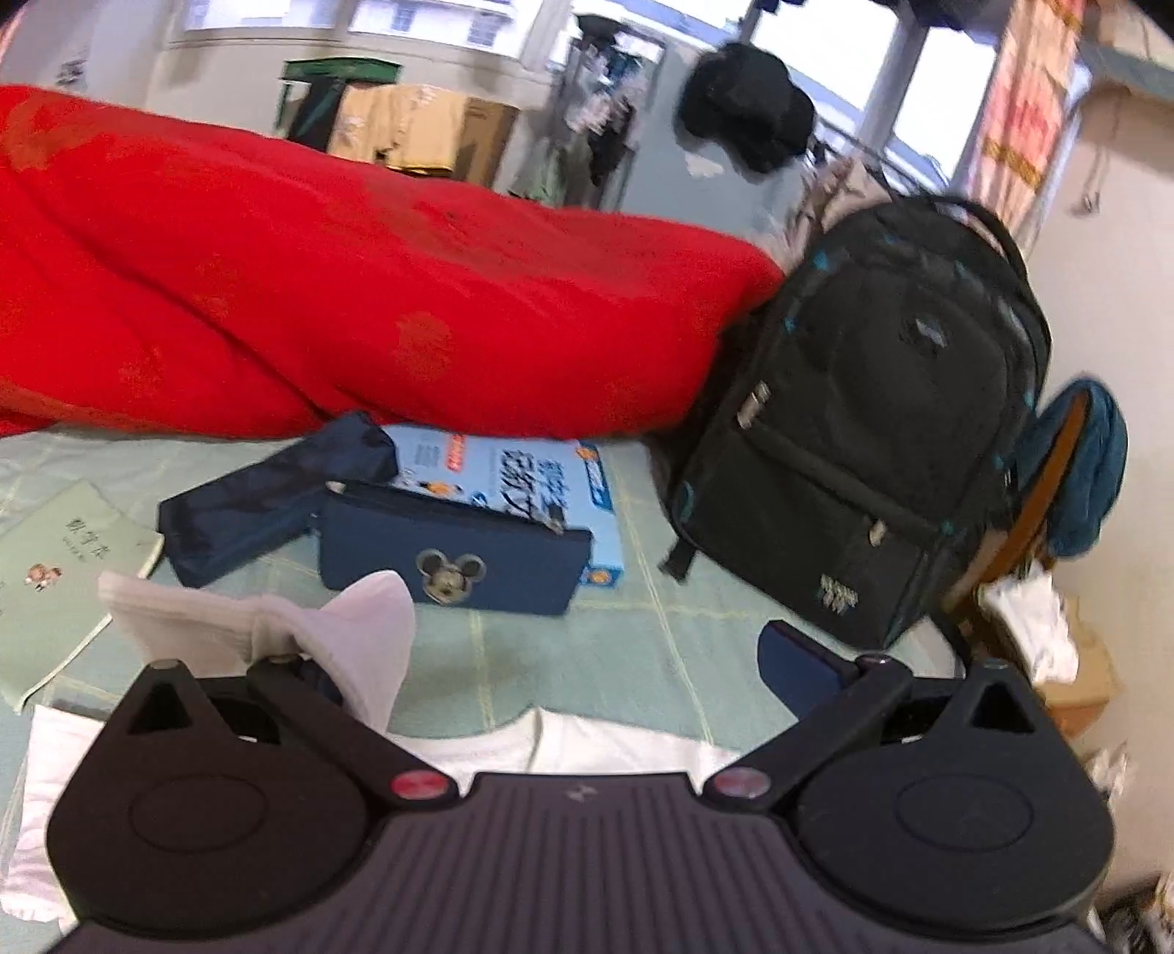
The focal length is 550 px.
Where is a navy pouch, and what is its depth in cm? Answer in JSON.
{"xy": [458, 555], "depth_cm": 37.4}
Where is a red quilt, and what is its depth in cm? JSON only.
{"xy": [193, 279], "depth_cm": 35.8}
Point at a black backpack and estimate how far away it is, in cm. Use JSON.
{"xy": [845, 442], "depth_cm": 45.9}
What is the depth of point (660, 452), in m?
0.676
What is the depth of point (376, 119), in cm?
117.4
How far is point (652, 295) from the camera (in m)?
0.552
